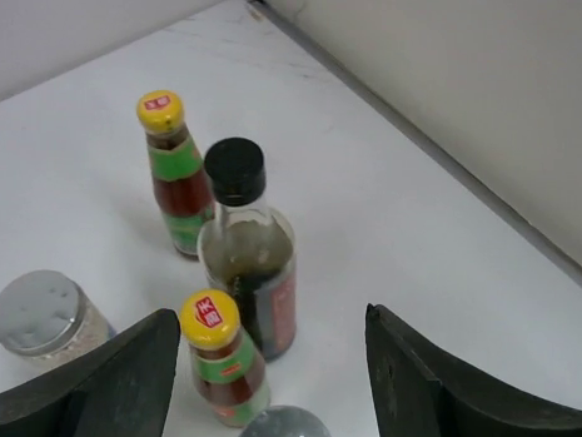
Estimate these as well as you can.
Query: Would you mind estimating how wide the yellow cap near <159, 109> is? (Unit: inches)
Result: 1.3 in
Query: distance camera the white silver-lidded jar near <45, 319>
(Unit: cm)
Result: 31.0 cm
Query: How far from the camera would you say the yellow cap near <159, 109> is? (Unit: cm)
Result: 34.6 cm
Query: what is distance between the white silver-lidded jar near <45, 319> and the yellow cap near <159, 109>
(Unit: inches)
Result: 6.3 in
